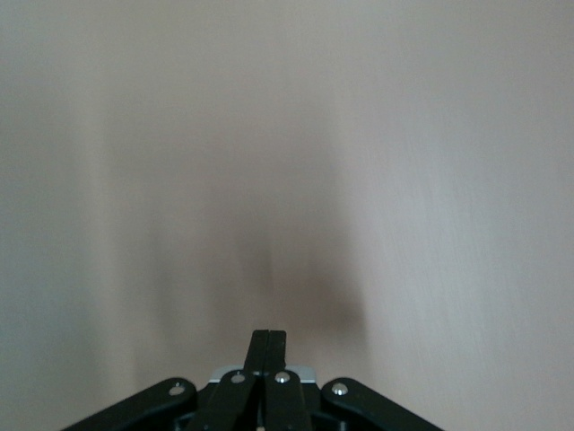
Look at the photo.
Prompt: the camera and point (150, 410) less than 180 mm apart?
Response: Yes.

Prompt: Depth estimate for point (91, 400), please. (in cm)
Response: Roughly 17.3 cm.

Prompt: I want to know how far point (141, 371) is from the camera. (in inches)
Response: Roughly 6.7 in.

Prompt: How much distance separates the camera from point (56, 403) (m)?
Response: Roughly 0.175 m.

